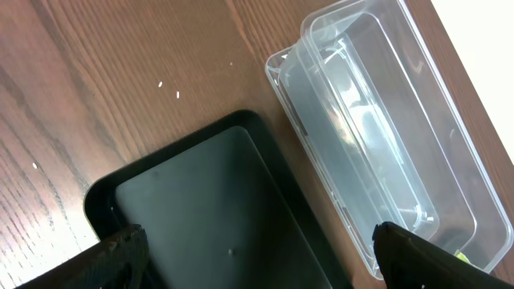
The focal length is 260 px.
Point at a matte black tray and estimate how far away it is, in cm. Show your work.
Pixel: (210, 193)
Edge pixels: (145, 275), (301, 193)
Apparent size = √((301 − 145)² + (275 − 193)²) = 176 px
Actual size ≈ 18.9 cm
Depth = focal length × actual size / apparent size = 260 × 18.9 / 176 = 27.9 cm
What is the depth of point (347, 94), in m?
0.365
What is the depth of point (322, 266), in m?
0.324
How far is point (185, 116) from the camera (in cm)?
29.7
